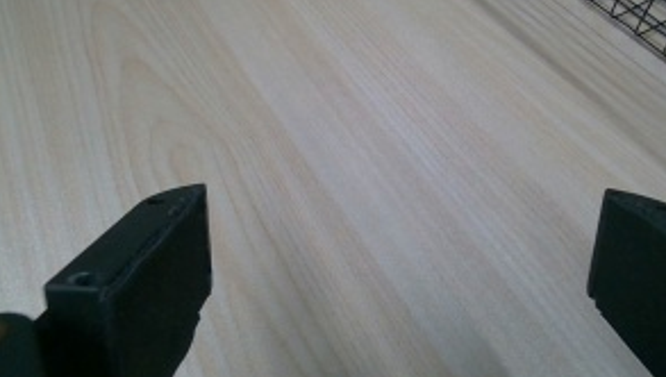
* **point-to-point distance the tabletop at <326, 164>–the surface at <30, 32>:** 14.4 cm
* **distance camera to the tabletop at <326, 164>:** 16.3 cm
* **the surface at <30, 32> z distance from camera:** 20.8 cm
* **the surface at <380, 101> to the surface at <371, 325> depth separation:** 4.2 cm
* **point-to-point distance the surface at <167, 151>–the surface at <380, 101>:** 7.6 cm
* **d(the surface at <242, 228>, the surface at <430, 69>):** 9.1 cm
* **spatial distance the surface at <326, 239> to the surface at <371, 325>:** 2.9 cm
